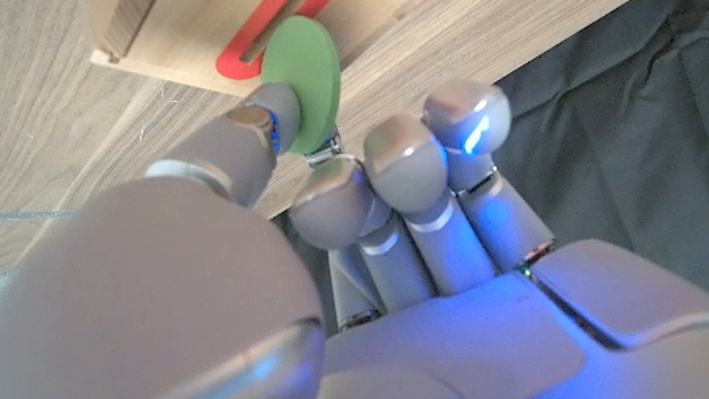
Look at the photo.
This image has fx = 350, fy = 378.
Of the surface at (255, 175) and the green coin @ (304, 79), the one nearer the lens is the surface at (255, 175).
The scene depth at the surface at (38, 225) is 0.454 meters.
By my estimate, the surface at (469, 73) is 0.413 meters from the camera.
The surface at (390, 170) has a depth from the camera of 0.084 meters.
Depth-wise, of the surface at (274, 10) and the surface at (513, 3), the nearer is the surface at (274, 10).
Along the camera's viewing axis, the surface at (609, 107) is 0.394 meters out.
